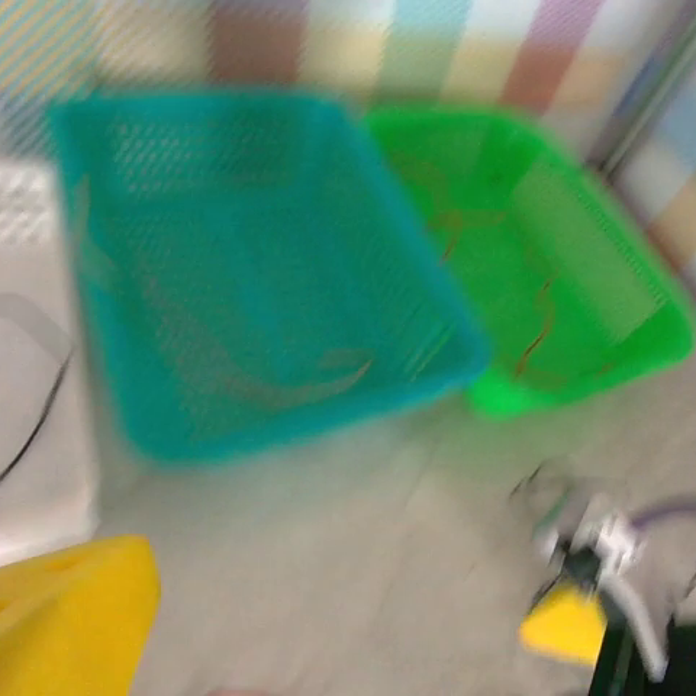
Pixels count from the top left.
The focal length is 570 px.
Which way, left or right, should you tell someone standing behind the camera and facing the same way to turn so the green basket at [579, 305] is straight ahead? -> right
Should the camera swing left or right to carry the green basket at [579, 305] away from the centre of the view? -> left
